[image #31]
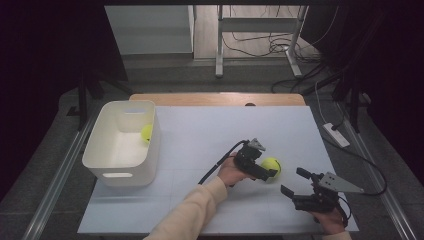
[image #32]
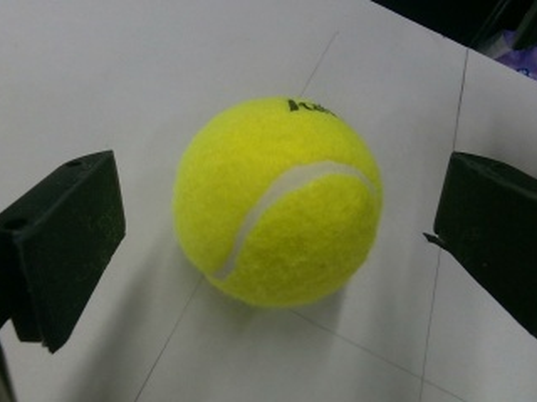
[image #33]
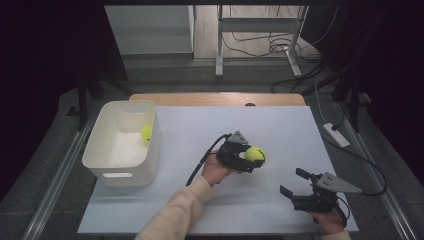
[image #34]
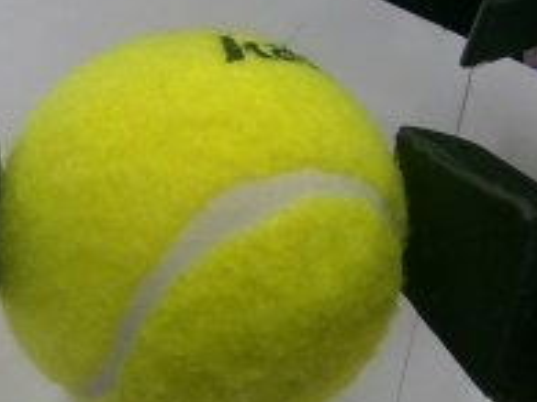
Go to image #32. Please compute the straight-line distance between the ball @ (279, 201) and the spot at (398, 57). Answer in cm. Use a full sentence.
In the real scene, the ball @ (279, 201) and the spot at (398, 57) are separated by 21 centimeters, point to point.
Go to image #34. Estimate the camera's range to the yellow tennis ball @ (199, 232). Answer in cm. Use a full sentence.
Looking through the camera, the yellow tennis ball @ (199, 232) is about 6 centimeters away.
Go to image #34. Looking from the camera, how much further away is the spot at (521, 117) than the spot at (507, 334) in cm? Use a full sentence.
The spot at (521, 117) sits deeper in the scene than the spot at (507, 334), by 26 centimeters.
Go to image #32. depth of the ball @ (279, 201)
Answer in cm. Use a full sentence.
The ball @ (279, 201) is at a depth of 9 centimeters.
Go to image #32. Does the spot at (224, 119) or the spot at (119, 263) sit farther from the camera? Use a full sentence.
Of the pair the spot at (224, 119) and the spot at (119, 263), the one farther out is the spot at (119, 263).
